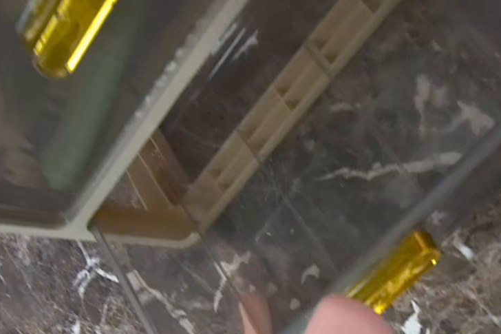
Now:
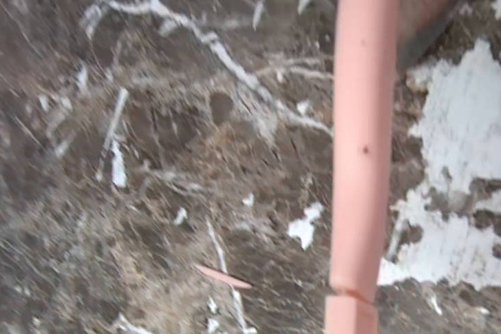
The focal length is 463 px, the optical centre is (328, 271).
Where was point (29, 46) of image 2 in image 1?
[32, 294]
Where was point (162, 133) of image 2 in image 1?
out of view
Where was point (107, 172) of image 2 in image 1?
out of view
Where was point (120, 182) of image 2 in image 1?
out of view
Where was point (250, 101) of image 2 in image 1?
out of view
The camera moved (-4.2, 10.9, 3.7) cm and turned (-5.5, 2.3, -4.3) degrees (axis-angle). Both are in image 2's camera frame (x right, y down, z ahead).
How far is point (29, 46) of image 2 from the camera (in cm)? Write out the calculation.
In image 1: (32, 294)
Lens distortion: small, but non-square pixels can throw off triangulation
Depth ~ 32.1 cm
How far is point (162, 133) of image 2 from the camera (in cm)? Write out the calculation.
In image 1: out of view, so can't triangulate
Depth ~ 27.0 cm
